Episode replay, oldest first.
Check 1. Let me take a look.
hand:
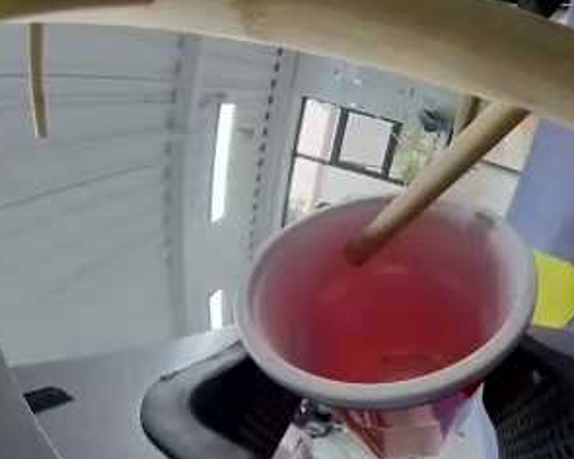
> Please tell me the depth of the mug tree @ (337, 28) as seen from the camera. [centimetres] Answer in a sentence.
The camera is 5.0 cm from the mug tree @ (337, 28).
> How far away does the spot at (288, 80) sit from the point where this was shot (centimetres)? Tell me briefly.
Approximately 389.3 cm.
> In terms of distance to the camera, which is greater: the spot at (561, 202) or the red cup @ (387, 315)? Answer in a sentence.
I think the spot at (561, 202).
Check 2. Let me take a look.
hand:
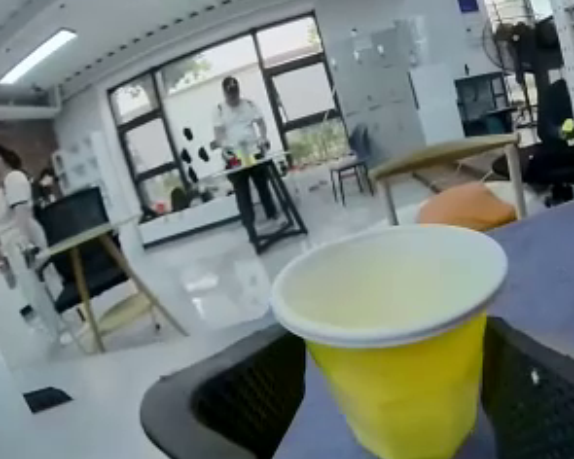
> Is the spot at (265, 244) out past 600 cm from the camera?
no
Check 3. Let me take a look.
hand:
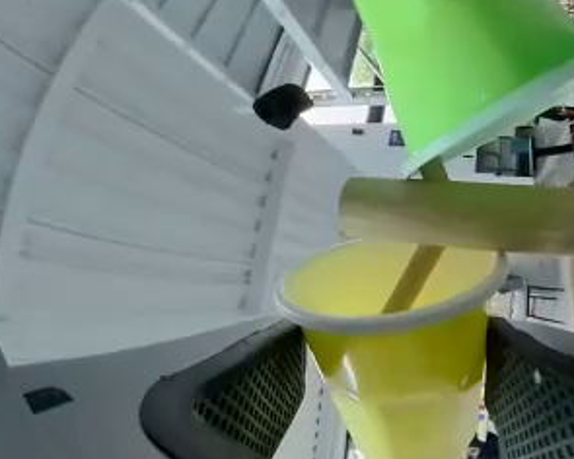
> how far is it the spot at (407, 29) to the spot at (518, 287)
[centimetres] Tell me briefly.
approx 331.8 cm
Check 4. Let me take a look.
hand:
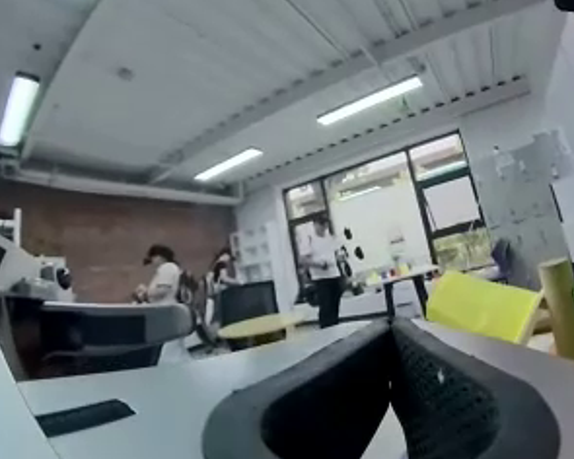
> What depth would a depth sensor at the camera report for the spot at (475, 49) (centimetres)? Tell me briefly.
Depth: 233.4 cm.
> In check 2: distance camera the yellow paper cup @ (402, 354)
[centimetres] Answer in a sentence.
I'd estimate 7.0 cm.
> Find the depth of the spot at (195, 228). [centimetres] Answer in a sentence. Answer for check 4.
That's 552.5 cm.
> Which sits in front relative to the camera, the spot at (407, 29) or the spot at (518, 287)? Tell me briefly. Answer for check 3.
The spot at (407, 29).
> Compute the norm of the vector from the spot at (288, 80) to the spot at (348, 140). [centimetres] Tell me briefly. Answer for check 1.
Roughly 124.8 cm in a straight line.
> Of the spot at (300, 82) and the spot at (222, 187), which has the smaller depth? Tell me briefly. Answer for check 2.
The spot at (300, 82), by the look of it.
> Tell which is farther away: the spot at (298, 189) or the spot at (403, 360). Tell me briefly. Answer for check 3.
Looks like the spot at (298, 189).
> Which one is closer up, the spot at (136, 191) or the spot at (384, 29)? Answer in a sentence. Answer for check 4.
The spot at (384, 29) is nearer.
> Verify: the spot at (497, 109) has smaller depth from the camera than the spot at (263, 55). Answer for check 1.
yes
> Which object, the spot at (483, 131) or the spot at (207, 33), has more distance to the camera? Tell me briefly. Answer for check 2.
the spot at (207, 33)
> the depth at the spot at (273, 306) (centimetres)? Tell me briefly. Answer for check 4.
Maybe 261.4 cm.
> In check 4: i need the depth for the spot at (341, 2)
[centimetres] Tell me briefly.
Maybe 186.1 cm.
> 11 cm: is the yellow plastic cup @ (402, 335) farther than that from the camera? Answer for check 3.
no
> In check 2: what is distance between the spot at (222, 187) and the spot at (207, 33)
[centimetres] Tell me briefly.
~221.8 cm
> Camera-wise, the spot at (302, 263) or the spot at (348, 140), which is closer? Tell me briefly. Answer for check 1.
The spot at (302, 263), it seems.
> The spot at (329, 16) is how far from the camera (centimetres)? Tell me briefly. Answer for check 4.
200.7 cm from the camera.
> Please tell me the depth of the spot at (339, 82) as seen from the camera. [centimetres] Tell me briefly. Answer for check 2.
About 310.9 cm from the camera.
